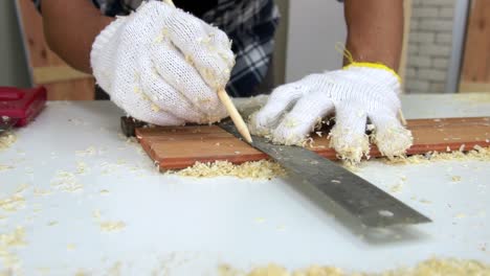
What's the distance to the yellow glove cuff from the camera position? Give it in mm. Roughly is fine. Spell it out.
Eight hundred forty-six millimetres

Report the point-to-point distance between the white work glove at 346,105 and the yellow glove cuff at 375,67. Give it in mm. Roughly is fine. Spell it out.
One hundred fifteen millimetres

